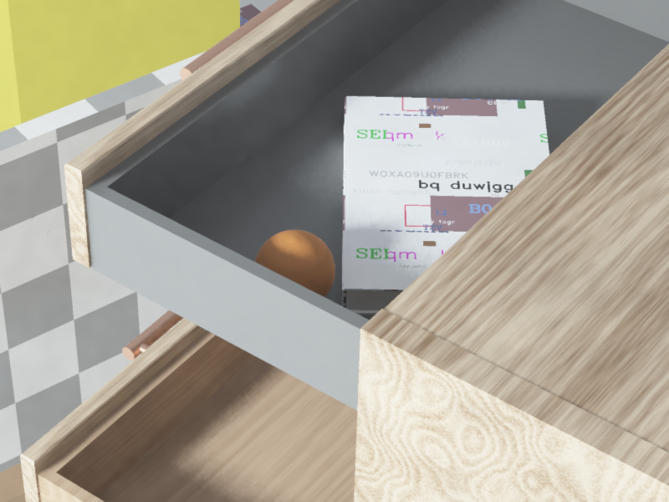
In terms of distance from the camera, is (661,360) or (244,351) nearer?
(661,360)

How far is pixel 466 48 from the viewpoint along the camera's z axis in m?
1.20

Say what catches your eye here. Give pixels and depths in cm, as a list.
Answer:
- book (424, 182): 106.9 cm

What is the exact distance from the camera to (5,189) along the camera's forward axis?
1415mm

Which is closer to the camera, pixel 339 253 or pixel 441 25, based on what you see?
pixel 339 253

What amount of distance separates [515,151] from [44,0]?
1.44 meters

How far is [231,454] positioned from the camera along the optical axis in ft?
4.23

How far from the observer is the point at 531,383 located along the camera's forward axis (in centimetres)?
85.5

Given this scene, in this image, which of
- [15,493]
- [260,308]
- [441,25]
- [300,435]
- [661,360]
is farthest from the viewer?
[15,493]

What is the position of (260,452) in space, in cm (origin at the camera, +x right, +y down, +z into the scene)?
(-5.0, 13.6, 129.1)

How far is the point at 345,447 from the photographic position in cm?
129.7

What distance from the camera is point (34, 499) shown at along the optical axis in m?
1.22

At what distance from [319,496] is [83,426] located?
164 millimetres

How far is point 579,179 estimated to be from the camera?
0.97 metres

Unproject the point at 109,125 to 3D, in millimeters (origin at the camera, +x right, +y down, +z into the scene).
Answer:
(-170, -95, 1445)

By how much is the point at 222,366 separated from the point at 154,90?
24.5cm

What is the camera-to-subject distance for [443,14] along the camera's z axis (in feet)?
4.04

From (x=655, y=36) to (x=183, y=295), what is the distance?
1.280 feet
